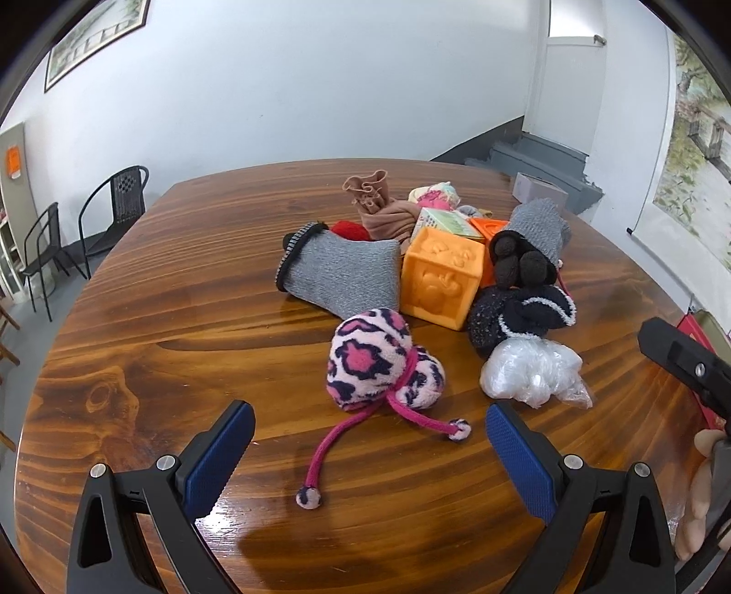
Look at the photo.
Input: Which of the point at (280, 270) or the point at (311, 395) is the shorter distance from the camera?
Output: the point at (311, 395)
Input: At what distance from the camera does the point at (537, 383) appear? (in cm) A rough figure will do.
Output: 14 cm
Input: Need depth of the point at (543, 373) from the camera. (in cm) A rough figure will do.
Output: 14 cm
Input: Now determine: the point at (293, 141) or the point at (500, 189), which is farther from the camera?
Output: the point at (293, 141)
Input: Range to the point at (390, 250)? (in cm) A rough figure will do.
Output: 19 cm
